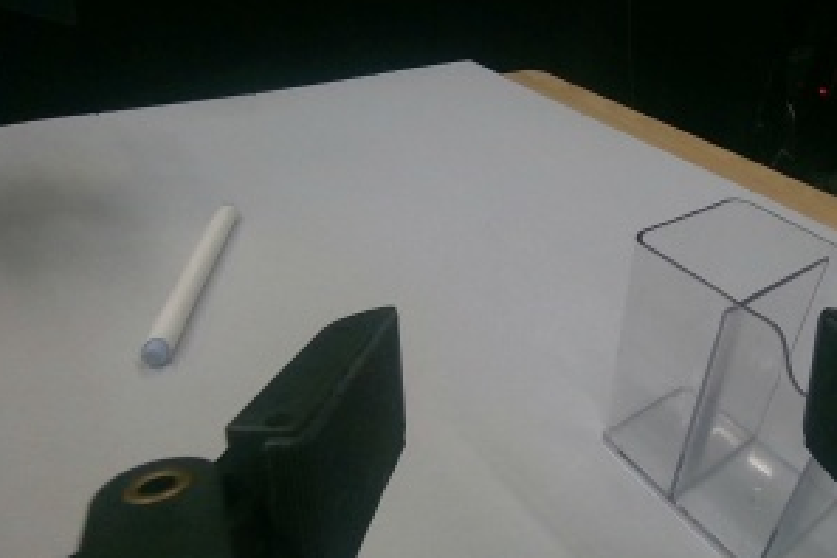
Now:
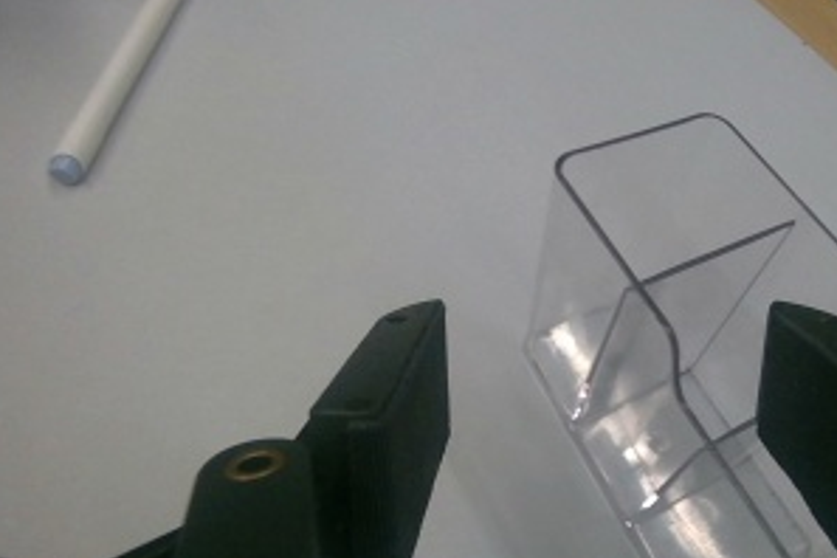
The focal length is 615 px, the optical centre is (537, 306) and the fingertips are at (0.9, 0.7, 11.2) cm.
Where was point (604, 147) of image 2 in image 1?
[668, 225]
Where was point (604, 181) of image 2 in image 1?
[677, 246]
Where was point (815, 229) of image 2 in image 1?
out of view
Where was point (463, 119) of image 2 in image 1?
[498, 277]
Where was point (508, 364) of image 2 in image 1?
[594, 456]
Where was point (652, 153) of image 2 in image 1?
[701, 229]
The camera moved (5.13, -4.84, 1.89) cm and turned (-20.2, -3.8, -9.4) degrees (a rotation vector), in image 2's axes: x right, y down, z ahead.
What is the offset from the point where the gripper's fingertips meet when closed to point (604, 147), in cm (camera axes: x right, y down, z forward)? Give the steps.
In image 1: (668, 225)
Lens distortion: small
Corrected for the turn = (668, 225) rotated by (20.2, 3.8, 9.4) degrees = (762, 11)
Shift in x = 762 - 604 = 158 px
Pixels from centre = 762 - 537 = 225 px
Depth = (focal length * move right - pixels from centre * move ahead) / shift = (615 * 5.13 - 225 * 1.89) / 158 = (3154.95 - 425.25) / 158 = 2729.7 / 158 = 17.3 cm
Right of the camera = (x - centre x) * depth / focal length = (604 - 537) * 17.3 / 615 = 1.9 cm
Down from the camera = (y - centre y) * depth / focal length = (147 - 306) * 17.3 / 615 = -4.5 cm
From the fingertips = (right, down, depth) - fingertips = (1.9, -4.5, 17.3) - (0.9, 0.7, 11.2) = (1.0, -5.2, 6.1) cm
Between the fingers? no
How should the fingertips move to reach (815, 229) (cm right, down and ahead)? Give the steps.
In image 1: out of view, so can't triangulate
Depth ≈ 17.3 cm
Right of the camera = (x - centre x) * depth / focal length = (815 - 537) * 17.3 / 615 = 7.8 cm
Down from the camera = (y - centre y) * depth / focal length = (229 - 306) * 17.3 / 615 = -2.2 cm
From the fingertips = (right, down, depth) - fingertips = (7.8, -2.2, 17.3) - (0.9, 0.7, 11.2) = (6.9, -2.9, 6.1) cm
Between the fingers? no
